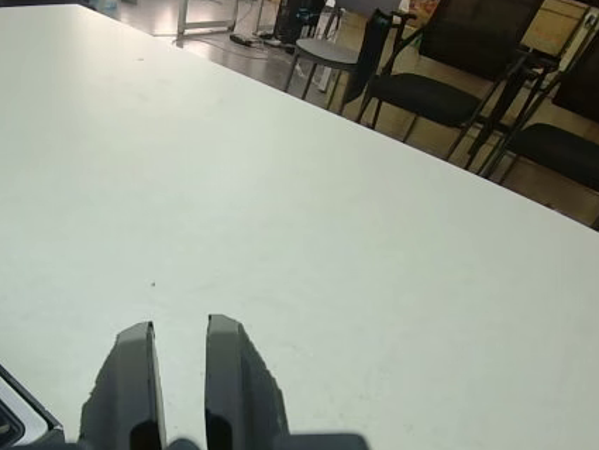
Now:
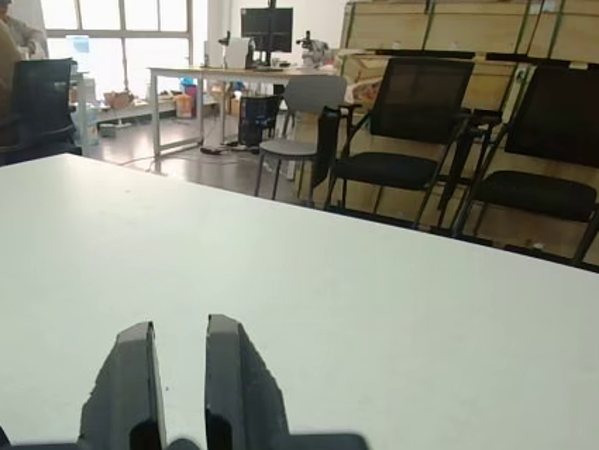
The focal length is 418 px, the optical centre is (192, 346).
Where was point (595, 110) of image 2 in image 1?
out of view
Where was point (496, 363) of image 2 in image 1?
[500, 318]
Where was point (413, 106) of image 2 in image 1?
[471, 30]
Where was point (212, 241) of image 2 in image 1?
[229, 138]
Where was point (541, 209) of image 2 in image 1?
[571, 174]
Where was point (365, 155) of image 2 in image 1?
[407, 77]
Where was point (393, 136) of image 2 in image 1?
[442, 60]
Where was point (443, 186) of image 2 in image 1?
[479, 129]
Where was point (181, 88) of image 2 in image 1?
out of view
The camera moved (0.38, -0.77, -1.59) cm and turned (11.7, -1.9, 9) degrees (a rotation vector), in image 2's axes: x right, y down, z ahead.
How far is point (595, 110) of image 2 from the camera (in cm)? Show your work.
In image 1: out of view, so can't triangulate
Depth by eye ~ 161.7 cm
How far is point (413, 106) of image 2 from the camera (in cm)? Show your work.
In image 1: (471, 30)
Lens distortion: too large to triangulate
Depth by eye ~ 206.4 cm
